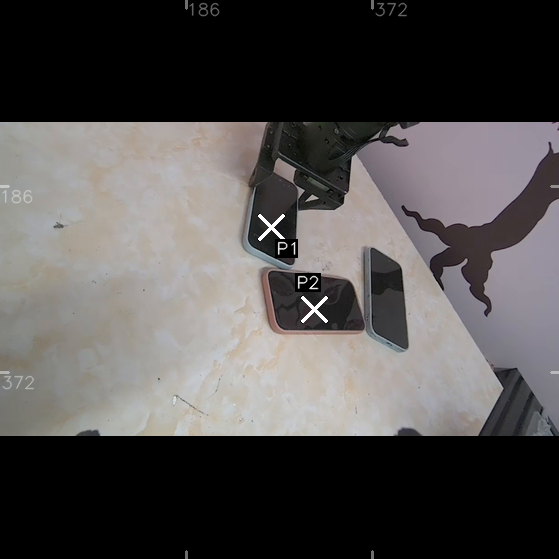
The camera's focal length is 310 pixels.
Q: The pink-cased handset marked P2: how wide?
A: About 3.0 inches.
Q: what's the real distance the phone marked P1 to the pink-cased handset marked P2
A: About 4.4 inches.
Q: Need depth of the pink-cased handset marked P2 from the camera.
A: About 14.8 inches.
